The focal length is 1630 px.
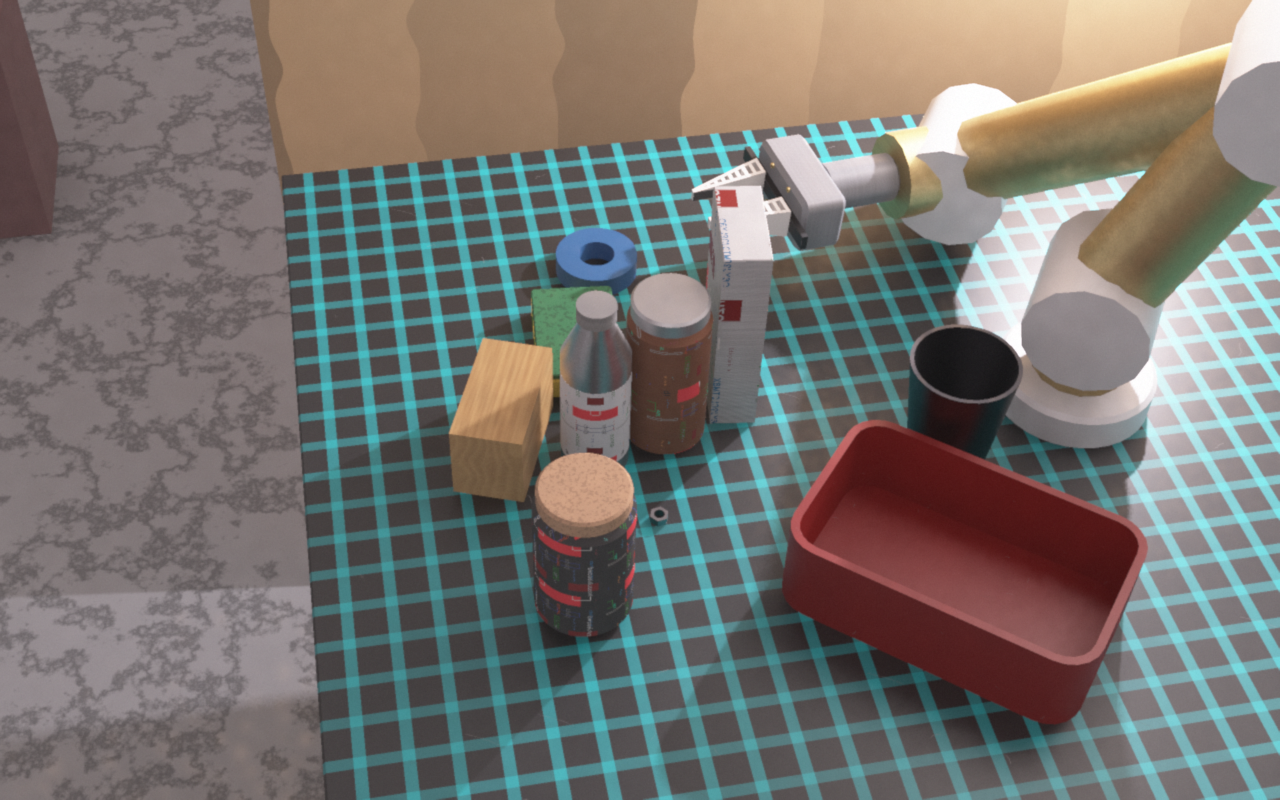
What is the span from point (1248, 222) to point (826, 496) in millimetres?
581

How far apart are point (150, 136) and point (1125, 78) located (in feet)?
6.748

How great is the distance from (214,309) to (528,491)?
142.8 cm

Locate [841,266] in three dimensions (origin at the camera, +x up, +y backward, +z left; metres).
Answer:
(0.120, -1.457, -0.180)

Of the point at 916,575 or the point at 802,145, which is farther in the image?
the point at 802,145

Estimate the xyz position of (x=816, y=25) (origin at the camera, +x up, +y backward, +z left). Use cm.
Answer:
(38.8, -168.4, -18.3)

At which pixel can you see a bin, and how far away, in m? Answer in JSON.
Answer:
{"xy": [965, 563], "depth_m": 1.219}

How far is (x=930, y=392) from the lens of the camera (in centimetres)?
119.6

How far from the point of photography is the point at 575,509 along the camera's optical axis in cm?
108.4

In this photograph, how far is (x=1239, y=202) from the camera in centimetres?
113.2

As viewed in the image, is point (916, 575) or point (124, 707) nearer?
point (916, 575)

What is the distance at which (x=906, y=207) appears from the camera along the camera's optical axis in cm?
140.5

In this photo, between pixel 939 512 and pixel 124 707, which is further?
pixel 124 707

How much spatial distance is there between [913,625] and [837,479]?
0.138 meters

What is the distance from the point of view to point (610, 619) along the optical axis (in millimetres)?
1153

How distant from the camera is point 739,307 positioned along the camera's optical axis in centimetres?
122.6

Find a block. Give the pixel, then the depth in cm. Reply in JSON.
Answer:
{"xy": [502, 420], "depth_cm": 122.2}

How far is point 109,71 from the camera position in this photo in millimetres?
2986

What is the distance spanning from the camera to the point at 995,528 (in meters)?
1.231
